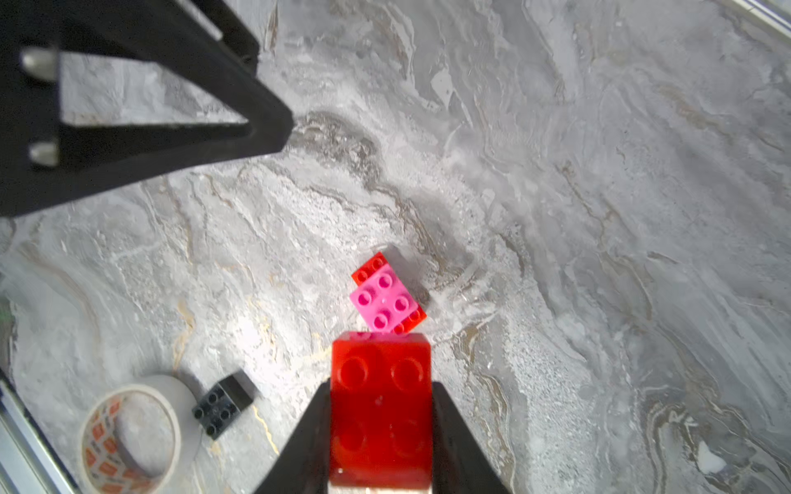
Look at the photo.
width (the pink brick near (383, 301)) - 3.8 cm
depth at the pink brick near (383, 301) - 20.8 cm
distance from camera to the red lego brick near (380, 381) - 8.6 cm
